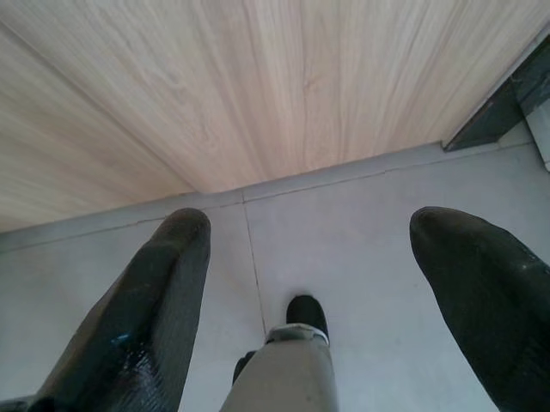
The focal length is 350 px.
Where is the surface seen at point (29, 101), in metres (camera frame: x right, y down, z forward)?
(-0.229, -0.092, 0.325)

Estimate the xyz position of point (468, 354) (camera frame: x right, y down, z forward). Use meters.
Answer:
(0.044, 0.035, 0.077)

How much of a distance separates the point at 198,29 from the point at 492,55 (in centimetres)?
33.0

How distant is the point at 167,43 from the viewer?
0.913 feet

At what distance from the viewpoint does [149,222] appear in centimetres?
70.3

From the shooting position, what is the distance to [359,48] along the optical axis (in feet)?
1.093

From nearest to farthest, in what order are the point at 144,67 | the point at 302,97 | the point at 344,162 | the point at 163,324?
the point at 163,324
the point at 144,67
the point at 302,97
the point at 344,162

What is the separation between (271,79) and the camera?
0.353 meters

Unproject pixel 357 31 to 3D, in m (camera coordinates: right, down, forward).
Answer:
(0.075, -0.151, 0.309)

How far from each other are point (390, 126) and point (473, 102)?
120 mm

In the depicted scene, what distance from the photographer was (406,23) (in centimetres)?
31.2

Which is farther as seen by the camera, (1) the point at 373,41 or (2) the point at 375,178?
(2) the point at 375,178

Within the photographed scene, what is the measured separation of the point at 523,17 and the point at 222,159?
38.4cm

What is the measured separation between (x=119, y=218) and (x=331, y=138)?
470 mm

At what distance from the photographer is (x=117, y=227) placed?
0.712 metres

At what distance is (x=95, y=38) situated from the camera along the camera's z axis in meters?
0.259

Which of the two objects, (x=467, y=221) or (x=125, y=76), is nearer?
(x=467, y=221)

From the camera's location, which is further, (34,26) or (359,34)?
(359,34)

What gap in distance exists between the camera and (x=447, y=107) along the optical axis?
498 millimetres

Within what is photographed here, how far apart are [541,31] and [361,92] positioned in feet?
0.623

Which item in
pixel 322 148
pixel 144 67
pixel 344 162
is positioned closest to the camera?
pixel 144 67

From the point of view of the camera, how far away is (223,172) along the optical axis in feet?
1.866

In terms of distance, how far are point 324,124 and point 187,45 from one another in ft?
0.762
